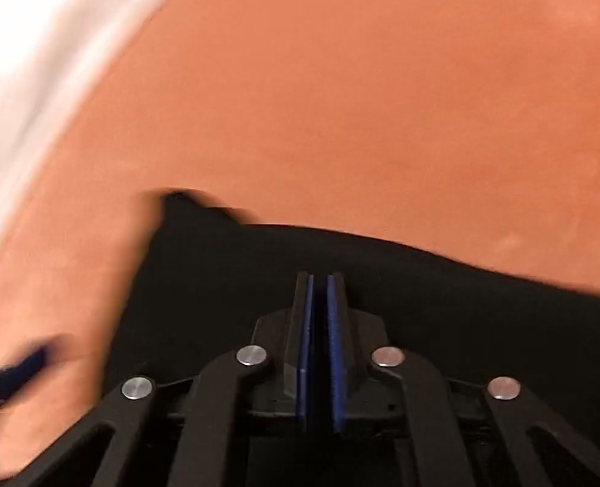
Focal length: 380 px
So is the pants at (x=507, y=325) further from the camera than 16 centimetres, would you say? (yes/no)
No
Could you figure out which of the spot at (x=540, y=34) and the spot at (x=557, y=362) is farther away?
The spot at (x=540, y=34)
How far is the spot at (x=486, y=343) from me, looking through this camera (cm)? Don't use digits.
Twelve centimetres
